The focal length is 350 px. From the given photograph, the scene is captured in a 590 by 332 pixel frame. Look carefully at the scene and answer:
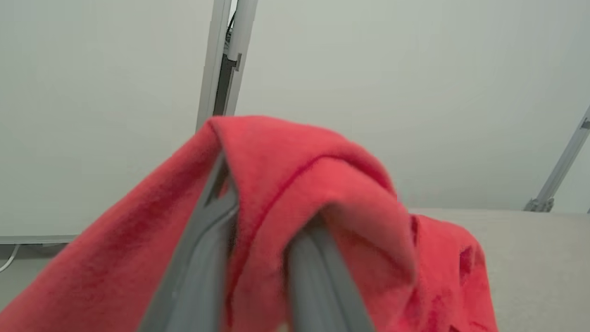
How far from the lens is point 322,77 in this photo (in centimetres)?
71.0

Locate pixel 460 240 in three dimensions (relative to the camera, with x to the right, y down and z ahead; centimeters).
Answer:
(13.1, 5.9, 29.3)

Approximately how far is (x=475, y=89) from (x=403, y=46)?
0.257m

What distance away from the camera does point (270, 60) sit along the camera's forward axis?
25.77 inches

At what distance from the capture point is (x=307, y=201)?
7.1cm

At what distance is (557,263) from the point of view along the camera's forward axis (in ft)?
1.566

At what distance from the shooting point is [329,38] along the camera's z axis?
26.50 inches

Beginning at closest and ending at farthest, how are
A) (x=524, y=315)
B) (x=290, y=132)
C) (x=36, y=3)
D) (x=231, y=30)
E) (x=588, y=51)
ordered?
(x=290, y=132) < (x=524, y=315) < (x=36, y=3) < (x=231, y=30) < (x=588, y=51)

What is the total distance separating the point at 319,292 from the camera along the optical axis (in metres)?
0.061

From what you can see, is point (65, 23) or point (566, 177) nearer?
point (65, 23)

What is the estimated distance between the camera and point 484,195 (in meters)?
1.101

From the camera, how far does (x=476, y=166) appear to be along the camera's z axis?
3.350ft

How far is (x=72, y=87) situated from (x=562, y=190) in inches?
54.66

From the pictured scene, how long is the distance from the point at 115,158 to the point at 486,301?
620 mm

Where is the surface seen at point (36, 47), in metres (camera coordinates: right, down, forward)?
(-0.418, -0.190, 0.497)

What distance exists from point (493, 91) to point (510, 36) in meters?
0.136

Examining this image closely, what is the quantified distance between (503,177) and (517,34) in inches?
17.31

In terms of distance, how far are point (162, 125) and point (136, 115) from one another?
0.051 m

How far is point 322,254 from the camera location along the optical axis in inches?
2.57

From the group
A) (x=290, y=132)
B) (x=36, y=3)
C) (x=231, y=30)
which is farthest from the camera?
(x=231, y=30)

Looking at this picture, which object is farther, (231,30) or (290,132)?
(231,30)

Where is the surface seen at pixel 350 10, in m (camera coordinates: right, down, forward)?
(0.107, -0.301, 0.659)

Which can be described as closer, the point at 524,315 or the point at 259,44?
the point at 524,315
